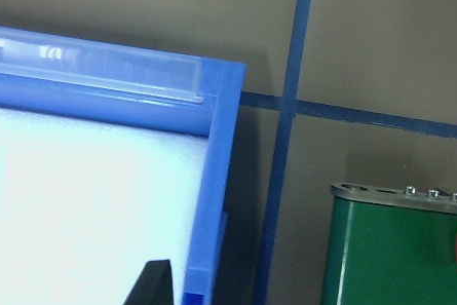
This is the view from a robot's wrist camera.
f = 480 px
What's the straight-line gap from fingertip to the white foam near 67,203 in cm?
20.7 centimetres away.

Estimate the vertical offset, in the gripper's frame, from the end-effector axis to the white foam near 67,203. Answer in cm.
Move 2.7 centimetres down.

